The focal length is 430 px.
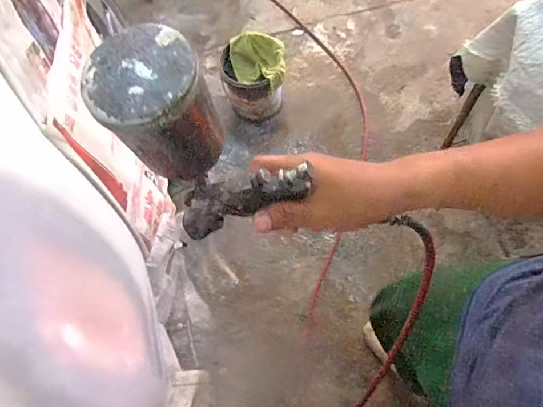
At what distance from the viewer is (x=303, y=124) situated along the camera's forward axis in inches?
67.37

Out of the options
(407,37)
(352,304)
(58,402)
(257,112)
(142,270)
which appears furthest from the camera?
(407,37)

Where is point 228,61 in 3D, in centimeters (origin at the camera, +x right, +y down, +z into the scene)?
(-15.9, -52.0, 158.6)

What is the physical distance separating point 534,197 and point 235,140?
4.423 feet

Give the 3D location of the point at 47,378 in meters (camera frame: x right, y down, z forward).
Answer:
(-0.270, 0.211, 0.521)

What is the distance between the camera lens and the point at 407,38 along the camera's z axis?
6.085 feet

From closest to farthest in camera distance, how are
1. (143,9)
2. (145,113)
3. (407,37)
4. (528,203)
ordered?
(145,113)
(528,203)
(407,37)
(143,9)

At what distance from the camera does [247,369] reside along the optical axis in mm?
1395

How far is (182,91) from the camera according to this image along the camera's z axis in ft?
0.897

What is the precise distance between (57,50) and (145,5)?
1.562 m

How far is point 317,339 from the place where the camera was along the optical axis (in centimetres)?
140.7

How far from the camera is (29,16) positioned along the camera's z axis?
2.472 feet

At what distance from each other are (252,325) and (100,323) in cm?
81.1

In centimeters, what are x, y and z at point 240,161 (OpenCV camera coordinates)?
(-12.0, -16.1, 165.1)

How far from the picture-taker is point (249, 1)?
2.009 meters

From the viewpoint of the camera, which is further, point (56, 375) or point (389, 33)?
point (389, 33)

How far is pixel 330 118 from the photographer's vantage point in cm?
171.8

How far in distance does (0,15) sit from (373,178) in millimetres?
660

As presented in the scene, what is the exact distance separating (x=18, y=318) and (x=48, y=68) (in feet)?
1.541

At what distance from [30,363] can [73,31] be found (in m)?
0.721

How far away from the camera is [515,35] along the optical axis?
2.902 feet

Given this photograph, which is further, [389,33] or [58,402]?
[389,33]
